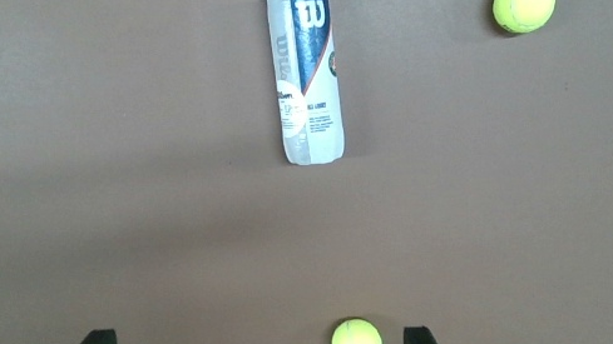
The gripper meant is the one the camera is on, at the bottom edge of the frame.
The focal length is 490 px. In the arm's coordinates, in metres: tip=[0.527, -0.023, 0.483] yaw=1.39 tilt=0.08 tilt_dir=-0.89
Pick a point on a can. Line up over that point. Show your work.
Can: pixel (300, 26)
Spot straight below the gripper: (299, 148)
Gap right in the picture ≈ 0.003 m
Gap up in the picture ≈ 0.140 m
Picture right, in the arm's axes = (cos(yaw), sin(yaw)) = (cos(1.39), sin(1.39)) = (0.180, 0.984)
Picture up, in the arm's axes = (-sin(yaw), cos(yaw)) = (-0.984, 0.180)
Move = gap right × picture right + gap up × picture up = 0.003 × (0.180, 0.984) + 0.140 × (-0.984, 0.180) = (-0.137, 0.028) m
Target = tip + move = (0.527, -0.023) + (-0.137, 0.028) = (0.390, 0.005) m
Length of the move = √((-0.137)² + 0.028²) = 0.140 m
Lined up already (within 0.02 m)? 0.140 ≥ 0.02, so no
